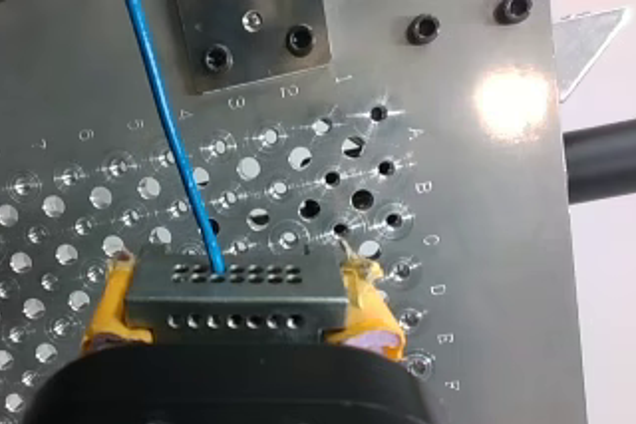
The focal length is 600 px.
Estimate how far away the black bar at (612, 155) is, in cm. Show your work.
Physical span ≈ 2.9 cm
Opposite edges: (607, 126), (619, 194)
Apparent span = √((619 - 607)² + (194 - 126)²) = 69 px
Distance = focal length · physical span / apparent span = 600 · 2.9 / 69 = 25.2 cm
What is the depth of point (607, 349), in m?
0.272
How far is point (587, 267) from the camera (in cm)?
26.6
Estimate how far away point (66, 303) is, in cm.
25.4
